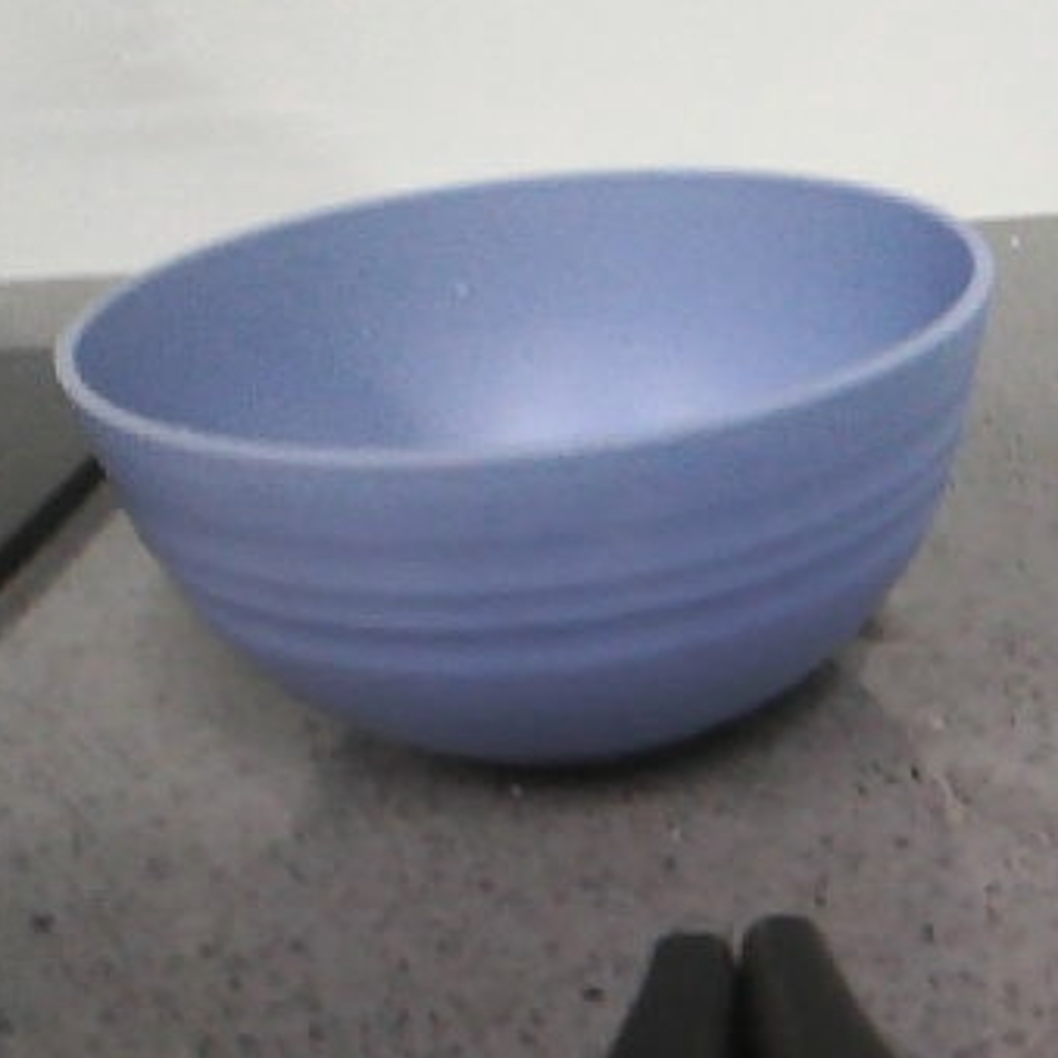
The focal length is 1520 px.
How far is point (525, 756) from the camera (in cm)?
23.5
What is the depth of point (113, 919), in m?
0.233
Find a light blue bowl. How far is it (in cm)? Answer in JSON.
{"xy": [535, 469], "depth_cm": 18.7}
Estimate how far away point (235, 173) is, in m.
0.546
